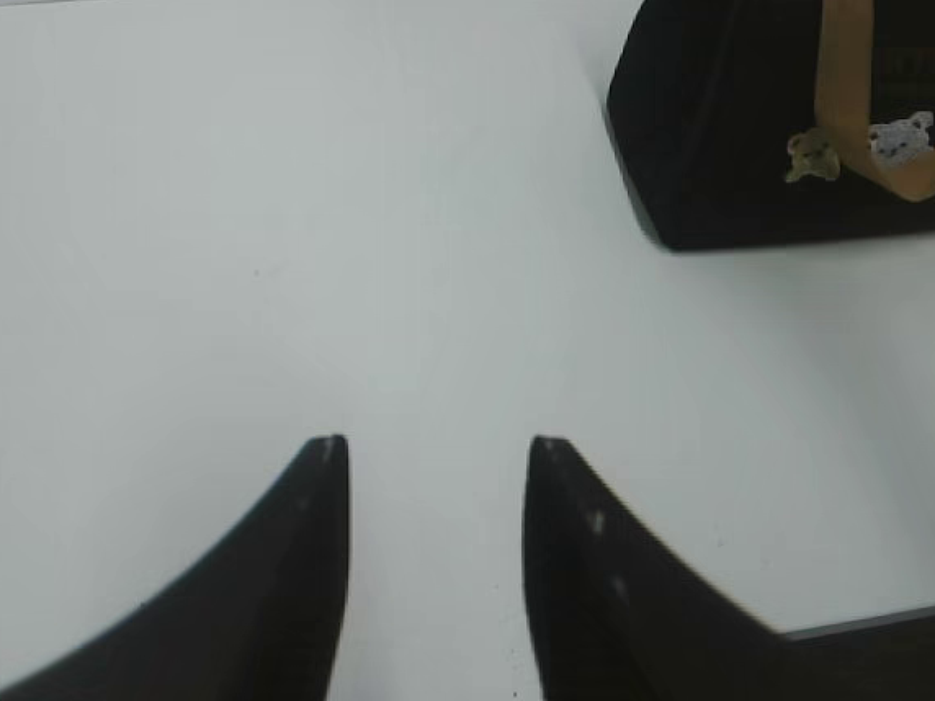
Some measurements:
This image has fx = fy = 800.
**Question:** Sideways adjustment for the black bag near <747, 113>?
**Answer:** I'd say 0.154 metres right.

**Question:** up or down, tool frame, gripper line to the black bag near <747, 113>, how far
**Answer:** Roughly 0.014 metres up.

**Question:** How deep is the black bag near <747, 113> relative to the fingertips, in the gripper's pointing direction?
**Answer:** 0.298 metres.

